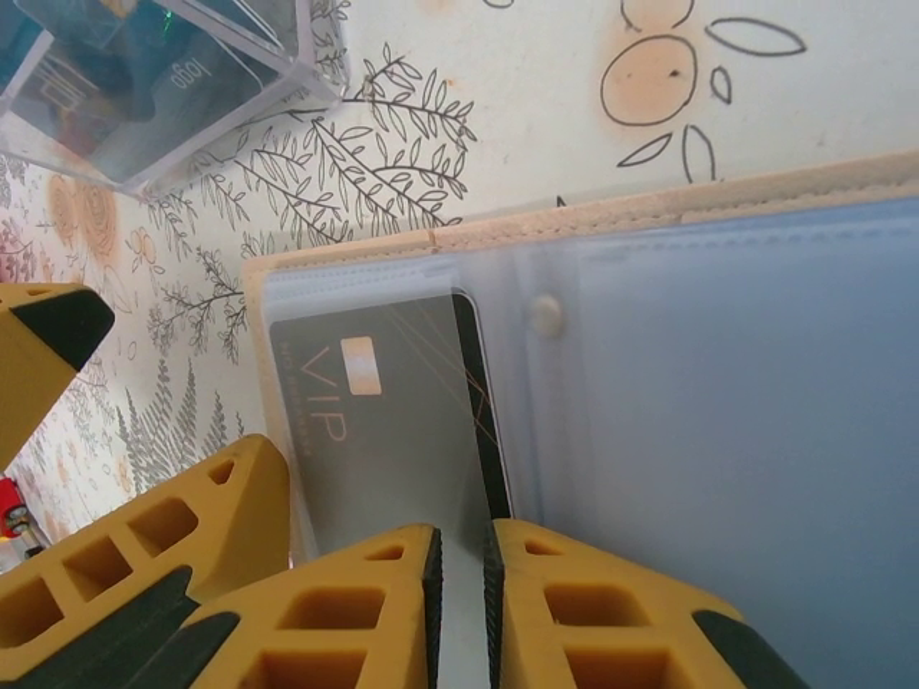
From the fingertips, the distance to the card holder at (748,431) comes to five centimetres.
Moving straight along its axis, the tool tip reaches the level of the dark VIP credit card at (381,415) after two centimetres.
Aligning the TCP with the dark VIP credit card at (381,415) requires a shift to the left.
